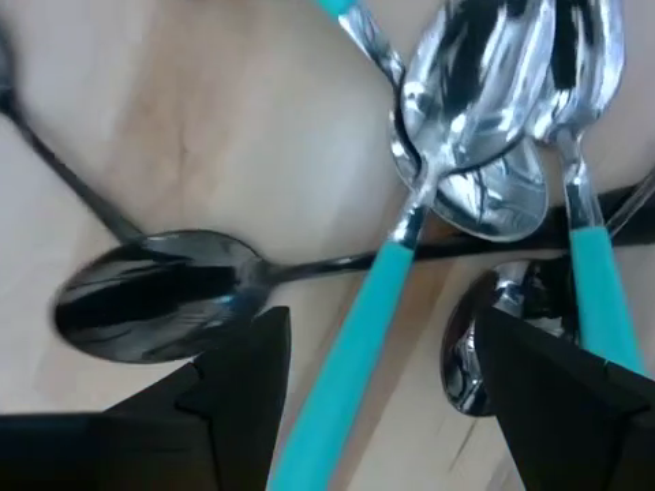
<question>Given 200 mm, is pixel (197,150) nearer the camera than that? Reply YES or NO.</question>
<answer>YES</answer>
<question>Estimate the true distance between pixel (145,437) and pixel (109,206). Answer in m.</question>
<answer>approximately 0.142 m</answer>
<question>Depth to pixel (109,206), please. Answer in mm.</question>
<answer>approximately 167 mm</answer>
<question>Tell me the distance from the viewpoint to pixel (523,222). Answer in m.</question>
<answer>approximately 0.136 m</answer>
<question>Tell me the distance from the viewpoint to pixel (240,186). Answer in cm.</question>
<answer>approximately 15.8 cm</answer>
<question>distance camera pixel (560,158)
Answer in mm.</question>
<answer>approximately 136 mm</answer>
